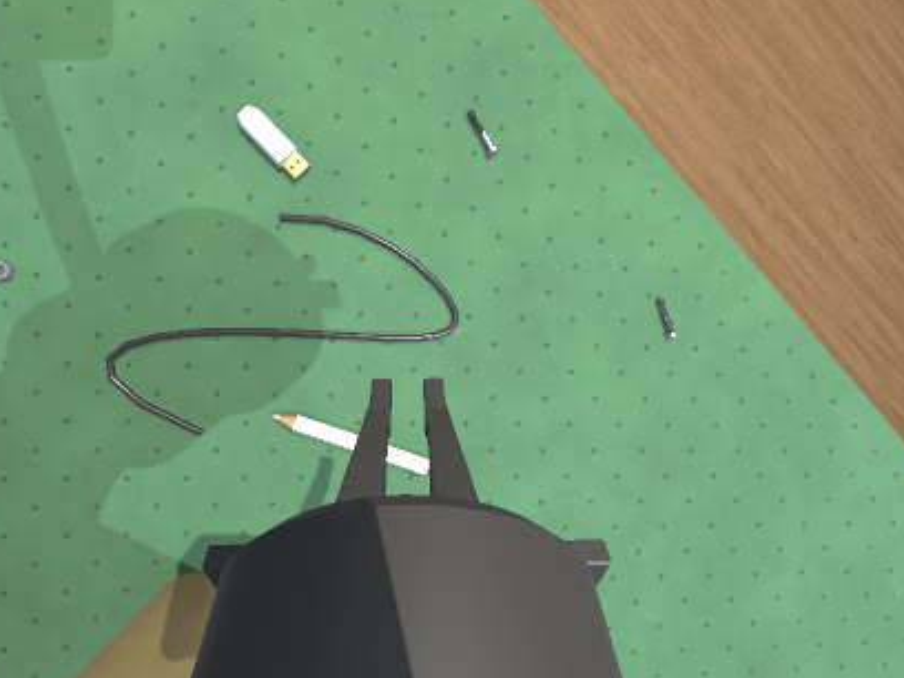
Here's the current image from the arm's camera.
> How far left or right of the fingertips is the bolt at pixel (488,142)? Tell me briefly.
51 mm to the right, more or less.
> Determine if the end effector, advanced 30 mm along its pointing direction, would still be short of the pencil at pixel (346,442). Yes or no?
Yes
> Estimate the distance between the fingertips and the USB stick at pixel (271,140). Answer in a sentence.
The USB stick at pixel (271,140) is 193 mm away.
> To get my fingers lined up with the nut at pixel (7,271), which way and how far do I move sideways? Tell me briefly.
Just about 232 mm to the left.
